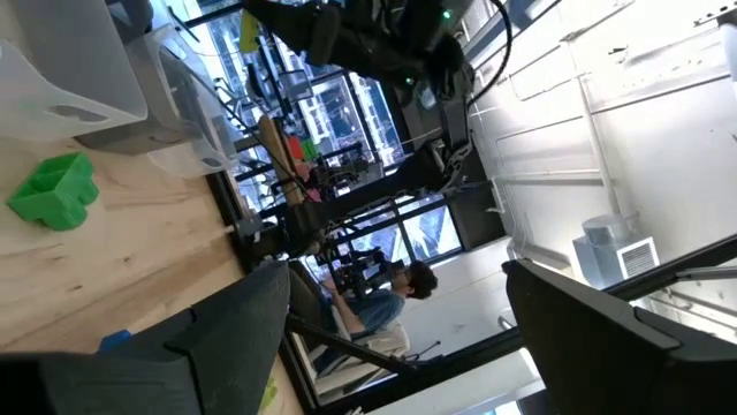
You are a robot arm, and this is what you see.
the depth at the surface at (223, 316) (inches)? 2.7 inches
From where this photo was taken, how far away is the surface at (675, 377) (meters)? 0.056 meters
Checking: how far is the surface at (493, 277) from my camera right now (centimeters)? 508.2 centimeters
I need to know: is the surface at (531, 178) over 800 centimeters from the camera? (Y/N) N
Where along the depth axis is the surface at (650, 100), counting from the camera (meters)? 2.522 meters
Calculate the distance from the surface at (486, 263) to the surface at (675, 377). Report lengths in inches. 207.1 inches
